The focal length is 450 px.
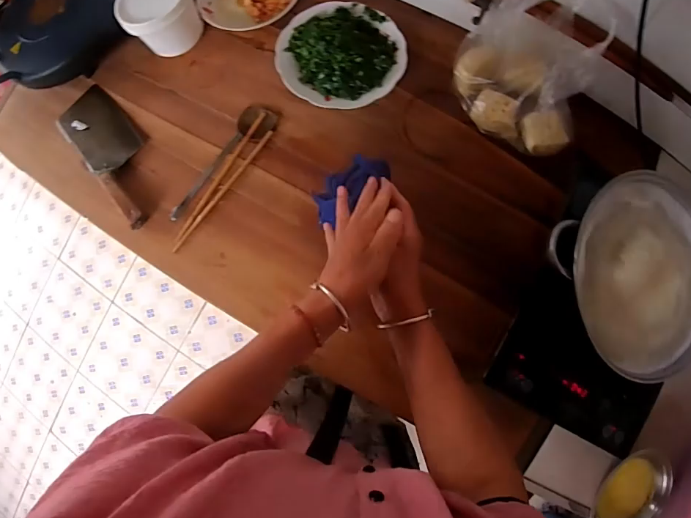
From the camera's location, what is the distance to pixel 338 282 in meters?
0.408

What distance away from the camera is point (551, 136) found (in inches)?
24.38

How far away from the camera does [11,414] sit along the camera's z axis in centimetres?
143.7

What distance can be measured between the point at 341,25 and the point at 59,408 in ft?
5.446

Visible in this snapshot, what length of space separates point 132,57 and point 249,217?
0.409 meters

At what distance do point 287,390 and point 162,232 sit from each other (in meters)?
0.327

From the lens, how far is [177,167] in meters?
0.666

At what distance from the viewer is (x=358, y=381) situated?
63.2 centimetres

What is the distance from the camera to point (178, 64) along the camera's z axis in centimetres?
69.6

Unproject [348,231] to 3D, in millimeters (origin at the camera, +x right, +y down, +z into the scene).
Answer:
(3, -27, 439)

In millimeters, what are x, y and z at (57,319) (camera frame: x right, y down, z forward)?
(-1087, 246, 1461)

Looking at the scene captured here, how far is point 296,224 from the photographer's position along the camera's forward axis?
659mm

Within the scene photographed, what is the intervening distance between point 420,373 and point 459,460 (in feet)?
0.310

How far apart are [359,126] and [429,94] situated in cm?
12.9

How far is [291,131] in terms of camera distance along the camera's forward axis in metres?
0.672

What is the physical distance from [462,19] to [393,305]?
493mm

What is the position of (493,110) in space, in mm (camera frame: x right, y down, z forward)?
(222, -213, 615)

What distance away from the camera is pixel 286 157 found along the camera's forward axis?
0.667 meters
